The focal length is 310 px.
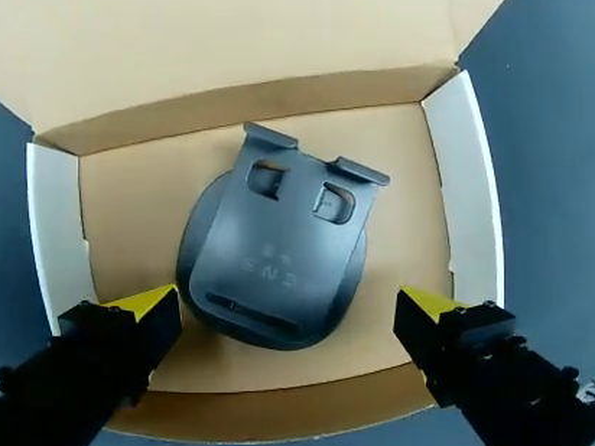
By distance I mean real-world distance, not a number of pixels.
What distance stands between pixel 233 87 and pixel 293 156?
0.113 ft

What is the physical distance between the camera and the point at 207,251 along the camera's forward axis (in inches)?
4.54

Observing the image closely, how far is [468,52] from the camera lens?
139mm

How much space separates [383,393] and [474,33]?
0.543ft

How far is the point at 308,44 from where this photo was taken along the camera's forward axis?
0.09 metres

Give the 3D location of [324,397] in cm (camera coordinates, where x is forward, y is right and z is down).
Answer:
(13.3, 1.4, 8.7)

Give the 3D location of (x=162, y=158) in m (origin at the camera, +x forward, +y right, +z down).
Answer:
(0.133, -0.064, -0.030)

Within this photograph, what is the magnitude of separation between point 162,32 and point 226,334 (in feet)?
0.42

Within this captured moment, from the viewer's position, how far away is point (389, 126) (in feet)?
0.45

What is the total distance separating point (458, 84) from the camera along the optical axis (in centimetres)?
10.2

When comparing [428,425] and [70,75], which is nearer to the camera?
[70,75]

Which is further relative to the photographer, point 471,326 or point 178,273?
point 178,273

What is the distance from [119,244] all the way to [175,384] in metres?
0.08

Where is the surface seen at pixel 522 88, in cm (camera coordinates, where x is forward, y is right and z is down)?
(14.2, 14.5, -7.9)

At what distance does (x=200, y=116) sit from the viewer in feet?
0.39

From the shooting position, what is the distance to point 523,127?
143 millimetres

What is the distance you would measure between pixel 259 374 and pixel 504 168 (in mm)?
172

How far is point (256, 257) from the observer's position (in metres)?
0.12

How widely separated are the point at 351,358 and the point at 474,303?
65 millimetres

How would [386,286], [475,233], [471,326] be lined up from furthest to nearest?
1. [386,286]
2. [475,233]
3. [471,326]

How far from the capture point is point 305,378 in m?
0.14

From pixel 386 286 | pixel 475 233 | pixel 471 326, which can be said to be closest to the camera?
pixel 471 326

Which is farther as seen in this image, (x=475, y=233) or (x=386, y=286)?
(x=386, y=286)
